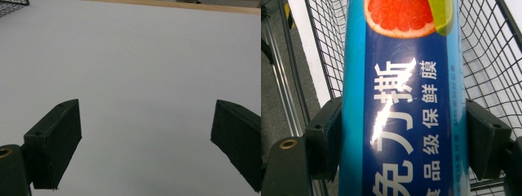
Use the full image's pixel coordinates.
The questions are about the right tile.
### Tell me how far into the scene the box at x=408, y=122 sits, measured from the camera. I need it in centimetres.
6.6 cm.

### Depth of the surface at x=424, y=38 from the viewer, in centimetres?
7.0 cm.

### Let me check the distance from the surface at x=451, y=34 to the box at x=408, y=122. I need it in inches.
1.6 in.

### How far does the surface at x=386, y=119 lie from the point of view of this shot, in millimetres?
66 mm.

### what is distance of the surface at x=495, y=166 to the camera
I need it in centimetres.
7.5 cm.

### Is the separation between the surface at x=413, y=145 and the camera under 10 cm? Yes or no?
Yes.

